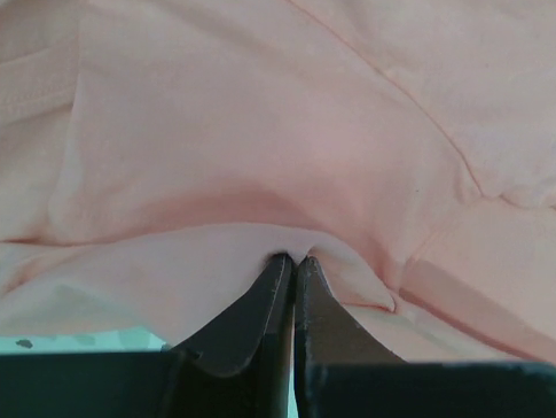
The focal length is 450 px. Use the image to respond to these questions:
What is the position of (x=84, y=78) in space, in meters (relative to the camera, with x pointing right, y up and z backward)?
(-0.093, 0.063, -0.222)

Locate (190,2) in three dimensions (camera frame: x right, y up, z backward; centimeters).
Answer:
(-4.2, 9.9, -21.5)

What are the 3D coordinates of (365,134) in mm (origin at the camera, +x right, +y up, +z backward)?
(44, 37, -220)

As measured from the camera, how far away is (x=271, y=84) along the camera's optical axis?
0.721ft

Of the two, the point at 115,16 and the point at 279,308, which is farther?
the point at 115,16

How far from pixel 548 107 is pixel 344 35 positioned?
0.11 metres

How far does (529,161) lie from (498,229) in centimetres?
3.8

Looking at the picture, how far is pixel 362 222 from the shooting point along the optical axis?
0.746 feet

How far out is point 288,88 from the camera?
219 millimetres

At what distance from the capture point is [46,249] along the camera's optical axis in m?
0.23

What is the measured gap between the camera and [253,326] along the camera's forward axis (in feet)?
0.29

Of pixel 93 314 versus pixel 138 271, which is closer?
pixel 138 271

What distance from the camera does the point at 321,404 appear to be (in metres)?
0.03

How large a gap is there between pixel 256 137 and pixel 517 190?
136mm

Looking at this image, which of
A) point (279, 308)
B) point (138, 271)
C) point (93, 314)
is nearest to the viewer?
point (279, 308)

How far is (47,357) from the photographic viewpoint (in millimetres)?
36

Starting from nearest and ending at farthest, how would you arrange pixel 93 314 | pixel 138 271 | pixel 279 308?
pixel 279 308 → pixel 138 271 → pixel 93 314

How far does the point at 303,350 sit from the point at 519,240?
191 millimetres

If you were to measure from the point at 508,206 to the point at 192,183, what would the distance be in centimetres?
16.2

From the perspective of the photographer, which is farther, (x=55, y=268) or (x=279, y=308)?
(x=55, y=268)

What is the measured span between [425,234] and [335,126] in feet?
0.24

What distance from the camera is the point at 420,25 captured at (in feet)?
0.68

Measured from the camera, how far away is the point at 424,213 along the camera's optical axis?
0.736ft
